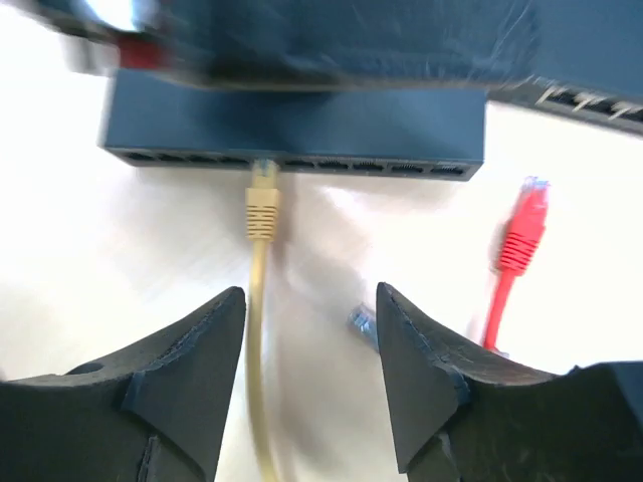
The range from the camera to the red plug seen at (522, 233) is 0.158 m.
Given the dark switch seen at (291, 129) and the tabletop seen at (100, 261), the farther one from the lens is the tabletop.
The range from the camera to the point at (84, 76) is 0.203 m.
The dark switch seen at (291, 129) lies at a distance from the red plug seen at (522, 233) of about 0.102 m.
The yellow plug seen at (262, 206) is at a depth of 0.164 m.
In this image, the depth of the point at (262, 182) is roughly 0.166 m.
